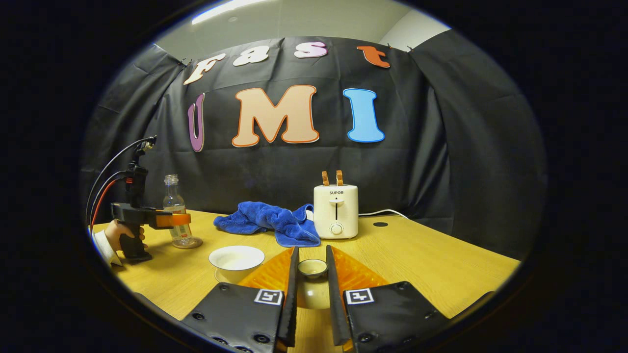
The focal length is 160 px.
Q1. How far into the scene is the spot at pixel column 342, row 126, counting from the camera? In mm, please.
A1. roughly 663 mm

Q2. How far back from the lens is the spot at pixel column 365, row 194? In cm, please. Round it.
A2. roughly 67 cm

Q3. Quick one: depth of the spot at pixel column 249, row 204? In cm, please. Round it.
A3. roughly 50 cm

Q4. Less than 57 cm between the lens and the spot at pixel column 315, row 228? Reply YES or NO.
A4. YES

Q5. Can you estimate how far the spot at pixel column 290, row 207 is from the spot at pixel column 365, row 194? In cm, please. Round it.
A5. roughly 34 cm

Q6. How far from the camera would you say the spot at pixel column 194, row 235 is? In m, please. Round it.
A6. roughly 0.38 m

